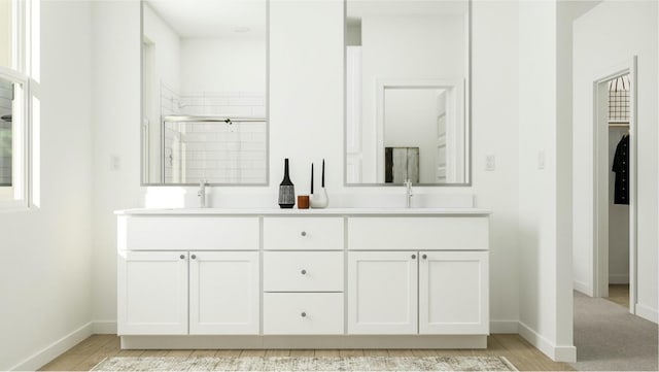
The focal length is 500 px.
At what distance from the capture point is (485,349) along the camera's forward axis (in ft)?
9.62

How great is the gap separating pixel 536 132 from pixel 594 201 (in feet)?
6.41

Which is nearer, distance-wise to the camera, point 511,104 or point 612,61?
point 511,104

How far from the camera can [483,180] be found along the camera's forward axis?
3318 mm

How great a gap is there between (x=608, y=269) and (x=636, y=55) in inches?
77.2

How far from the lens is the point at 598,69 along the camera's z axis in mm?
4488

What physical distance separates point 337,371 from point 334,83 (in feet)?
5.87

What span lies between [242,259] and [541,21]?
2.26m

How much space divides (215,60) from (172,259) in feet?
4.48

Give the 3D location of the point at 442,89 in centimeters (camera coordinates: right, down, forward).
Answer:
(75, -65, 332)

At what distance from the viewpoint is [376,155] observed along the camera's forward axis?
3330 mm

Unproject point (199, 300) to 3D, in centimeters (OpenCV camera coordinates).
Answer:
(-74, 65, 284)

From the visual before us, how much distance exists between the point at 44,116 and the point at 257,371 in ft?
6.00

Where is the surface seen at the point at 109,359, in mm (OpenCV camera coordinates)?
(-1227, 966, 2777)

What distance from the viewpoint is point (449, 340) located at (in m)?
2.94

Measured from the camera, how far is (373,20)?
3336 millimetres

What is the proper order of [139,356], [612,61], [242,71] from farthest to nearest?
[612,61] > [242,71] > [139,356]

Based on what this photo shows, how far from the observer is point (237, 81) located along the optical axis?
3.32m

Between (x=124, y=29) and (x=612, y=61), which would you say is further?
(x=612, y=61)

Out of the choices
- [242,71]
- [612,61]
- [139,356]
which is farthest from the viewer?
[612,61]

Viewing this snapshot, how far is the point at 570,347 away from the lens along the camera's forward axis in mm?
2742

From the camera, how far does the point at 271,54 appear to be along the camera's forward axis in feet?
10.8
